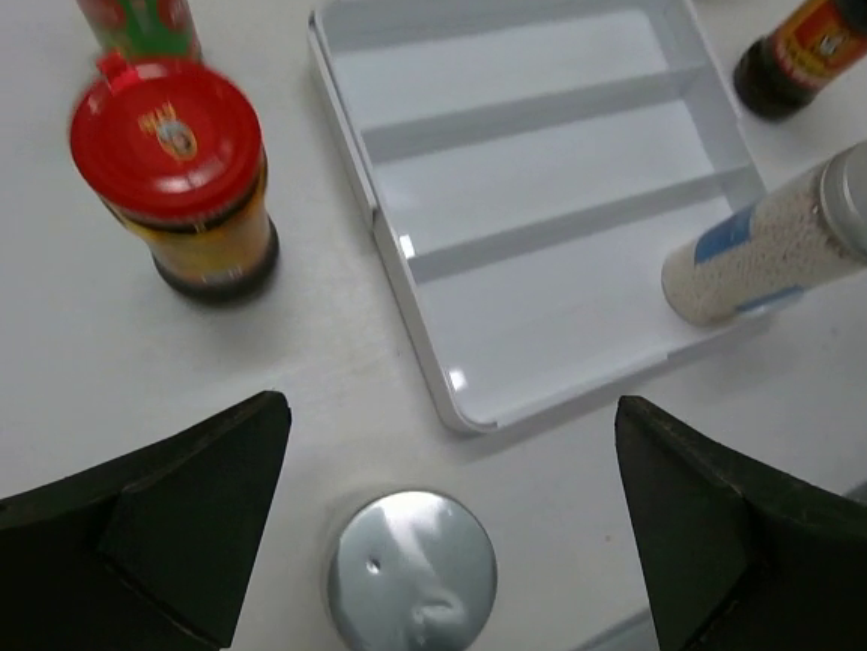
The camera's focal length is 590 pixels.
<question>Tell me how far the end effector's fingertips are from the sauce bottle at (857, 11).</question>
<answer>Distance is 40.3 cm.</answer>
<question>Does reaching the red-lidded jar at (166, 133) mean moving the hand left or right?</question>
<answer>It's left for the red-lidded jar at (166, 133).</answer>
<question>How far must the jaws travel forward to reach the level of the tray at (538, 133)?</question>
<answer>Approx. 28.8 cm.</answer>
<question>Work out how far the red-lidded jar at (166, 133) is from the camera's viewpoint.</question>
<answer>Roughly 21.4 cm from the viewpoint.</answer>
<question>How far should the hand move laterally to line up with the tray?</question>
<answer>Close to 5.1 cm to the right.</answer>
